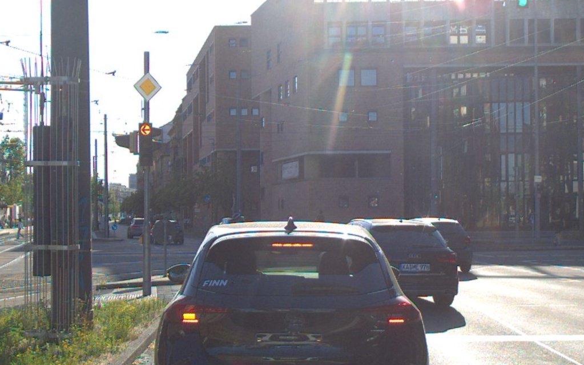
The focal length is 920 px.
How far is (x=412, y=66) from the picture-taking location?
74.9m

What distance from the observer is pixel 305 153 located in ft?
249

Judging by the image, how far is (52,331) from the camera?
409 inches

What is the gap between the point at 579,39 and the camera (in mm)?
79232

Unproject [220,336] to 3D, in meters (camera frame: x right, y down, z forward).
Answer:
(-0.41, 0.84, 5.26)

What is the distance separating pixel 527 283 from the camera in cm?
2114

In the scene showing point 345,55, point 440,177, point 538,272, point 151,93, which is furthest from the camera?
point 345,55

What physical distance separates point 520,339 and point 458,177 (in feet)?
204

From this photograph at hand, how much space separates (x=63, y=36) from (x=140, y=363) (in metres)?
3.86

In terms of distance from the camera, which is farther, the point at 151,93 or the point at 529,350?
the point at 151,93

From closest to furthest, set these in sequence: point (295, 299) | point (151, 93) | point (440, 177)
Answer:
point (295, 299), point (151, 93), point (440, 177)

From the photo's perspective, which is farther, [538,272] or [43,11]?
[538,272]

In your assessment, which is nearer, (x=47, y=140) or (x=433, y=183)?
(x=47, y=140)

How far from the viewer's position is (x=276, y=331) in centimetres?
525

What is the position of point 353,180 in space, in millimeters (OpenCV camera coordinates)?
(4987, -170, 74680)

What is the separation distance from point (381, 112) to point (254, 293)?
7013 cm

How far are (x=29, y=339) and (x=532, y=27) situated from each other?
7411 centimetres

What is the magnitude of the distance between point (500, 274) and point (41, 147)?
651 inches

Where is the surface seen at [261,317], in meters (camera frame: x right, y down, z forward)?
(-0.17, 0.74, 5.28)

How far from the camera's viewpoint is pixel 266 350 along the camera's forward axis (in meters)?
5.30

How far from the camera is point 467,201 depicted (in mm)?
72400

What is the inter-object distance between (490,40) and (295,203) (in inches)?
810

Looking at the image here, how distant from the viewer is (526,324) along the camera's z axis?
1310cm
